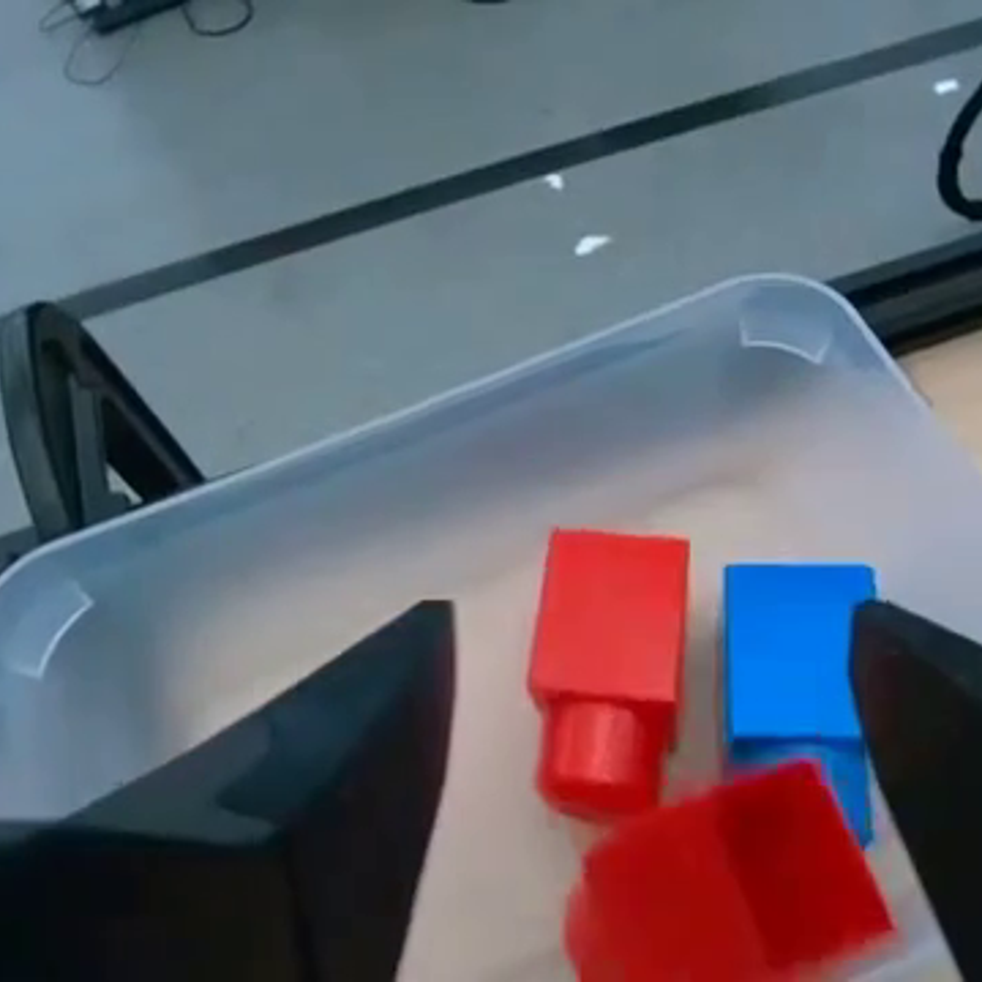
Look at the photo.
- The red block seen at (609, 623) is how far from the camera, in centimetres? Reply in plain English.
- Close to 18.4 centimeters.
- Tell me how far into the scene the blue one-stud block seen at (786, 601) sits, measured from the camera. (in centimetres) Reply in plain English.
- Maybe 18.2 centimeters.
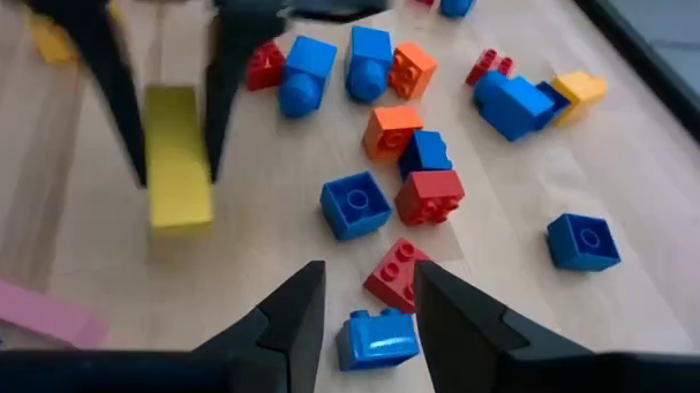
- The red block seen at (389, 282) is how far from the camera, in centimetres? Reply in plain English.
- Close to 20.3 centimeters.
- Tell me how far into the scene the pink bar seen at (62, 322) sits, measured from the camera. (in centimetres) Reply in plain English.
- Maybe 15.8 centimeters.
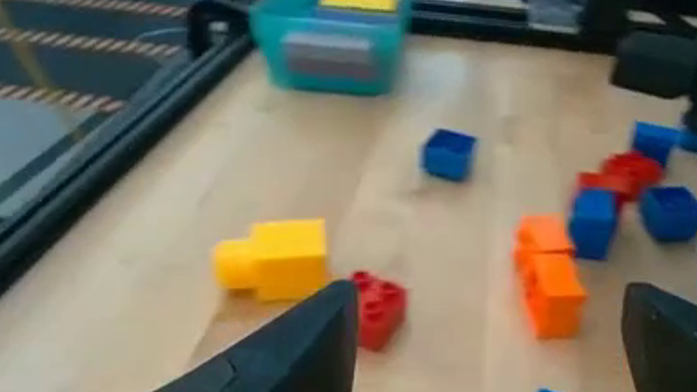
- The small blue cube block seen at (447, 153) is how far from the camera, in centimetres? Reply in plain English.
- Close to 41.4 centimeters.
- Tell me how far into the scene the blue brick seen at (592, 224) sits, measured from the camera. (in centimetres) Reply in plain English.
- Maybe 35.0 centimeters.
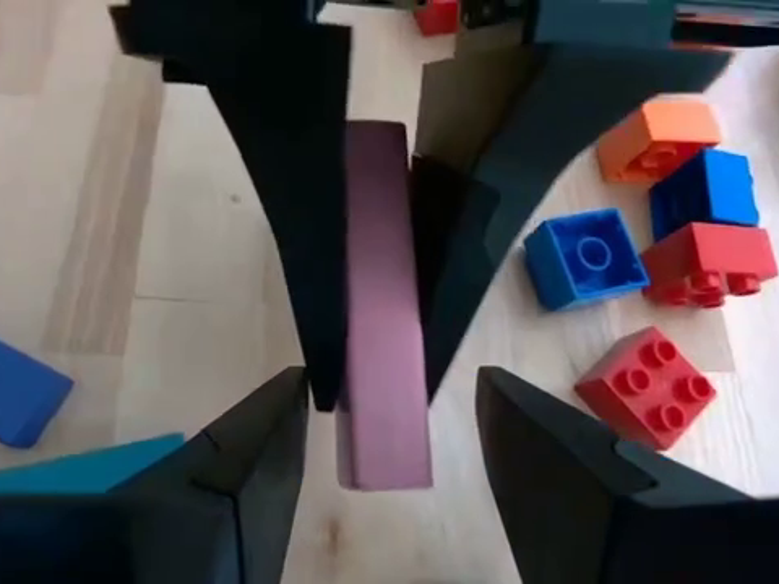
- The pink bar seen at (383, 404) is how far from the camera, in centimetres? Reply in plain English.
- Close to 9.4 centimeters.
